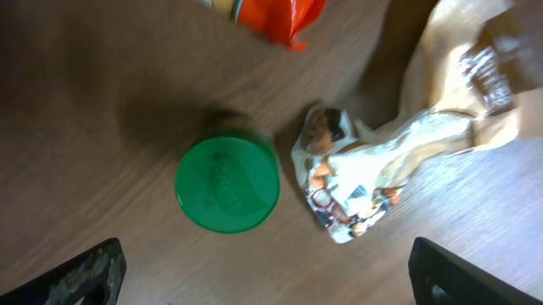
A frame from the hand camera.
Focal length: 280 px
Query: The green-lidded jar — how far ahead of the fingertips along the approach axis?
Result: 7.4 cm forward.
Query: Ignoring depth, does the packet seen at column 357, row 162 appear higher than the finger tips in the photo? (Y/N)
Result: Y.
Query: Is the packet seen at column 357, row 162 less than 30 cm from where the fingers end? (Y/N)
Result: Y
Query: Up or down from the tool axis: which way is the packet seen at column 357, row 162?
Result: Shift down.
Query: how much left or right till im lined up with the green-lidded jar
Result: It's 2.6 cm left.
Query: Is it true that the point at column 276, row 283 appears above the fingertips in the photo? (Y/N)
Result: N.
